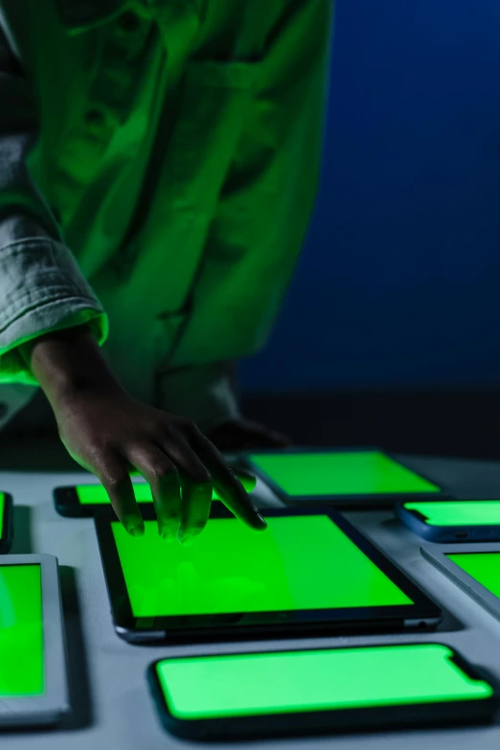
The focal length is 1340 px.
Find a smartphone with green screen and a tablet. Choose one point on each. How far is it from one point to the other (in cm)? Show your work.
Smartphone with green screen: at (320, 692), depth ~ 58.6 cm
Tablet: at (257, 579), depth ~ 71.0 cm
Offset in the image plane ~ 4.0 cm
Depth offset = 71.0 - 58.6 = 12.4 cm
Distance = sqrt(offset in the image plane**2 + depth offset**2) = sqrt(4.0**2 + 12.4**2) = 13.0 cm
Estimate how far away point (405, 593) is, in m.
0.686
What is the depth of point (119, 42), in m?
1.057
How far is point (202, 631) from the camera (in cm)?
63.9
